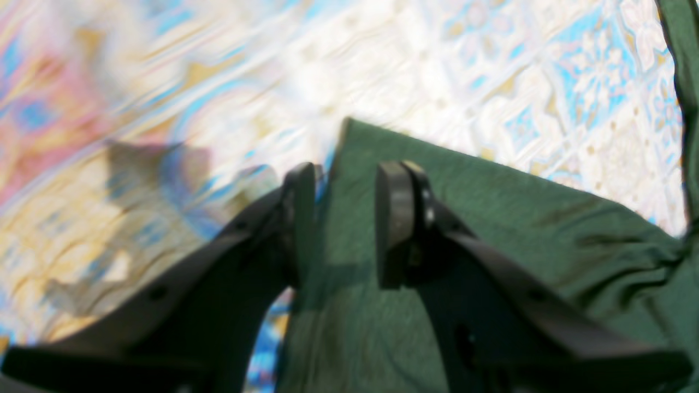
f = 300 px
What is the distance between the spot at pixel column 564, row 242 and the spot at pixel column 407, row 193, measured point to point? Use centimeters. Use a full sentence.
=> Measured in 3D, the distance from the spot at pixel column 564, row 242 to the spot at pixel column 407, row 193 is 21.9 cm.
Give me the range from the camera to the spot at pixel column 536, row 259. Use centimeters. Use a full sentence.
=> In camera coordinates, the spot at pixel column 536, row 259 has a depth of 23.4 cm.
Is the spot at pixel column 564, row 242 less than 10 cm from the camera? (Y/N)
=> N
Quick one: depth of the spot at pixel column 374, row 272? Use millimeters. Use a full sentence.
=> The range from the camera to the spot at pixel column 374, row 272 is 195 mm.
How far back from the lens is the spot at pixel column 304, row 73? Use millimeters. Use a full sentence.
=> Seen from the camera, the spot at pixel column 304, row 73 lies at a depth of 171 mm.
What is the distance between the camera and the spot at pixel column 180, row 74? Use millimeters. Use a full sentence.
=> The z-distance from the camera to the spot at pixel column 180, row 74 is 153 mm.
